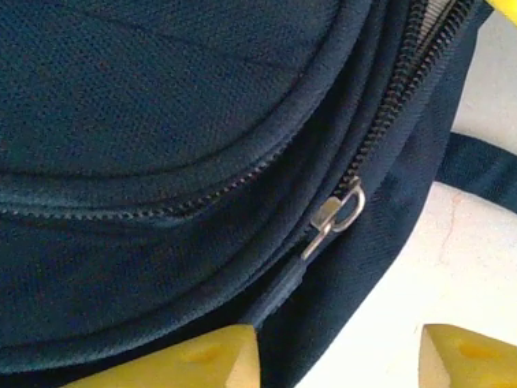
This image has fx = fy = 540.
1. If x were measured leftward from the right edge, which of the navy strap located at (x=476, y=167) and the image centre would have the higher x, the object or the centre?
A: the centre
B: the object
A
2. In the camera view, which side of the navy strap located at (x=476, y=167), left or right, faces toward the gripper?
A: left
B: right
A
